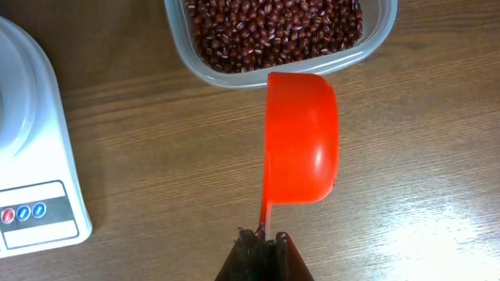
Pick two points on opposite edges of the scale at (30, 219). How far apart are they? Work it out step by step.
Actual span ≈ 19.3 cm
Edges: (31, 38), (31, 252)
Apparent span = 252 − 38 = 214 px
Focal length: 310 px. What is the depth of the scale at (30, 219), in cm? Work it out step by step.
Distance from the camera = focal length × actual span / apparent span = 310 × 19.3 / 214 = 28.0 cm
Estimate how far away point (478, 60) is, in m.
0.292
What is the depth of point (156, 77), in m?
0.288
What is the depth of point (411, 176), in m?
0.295
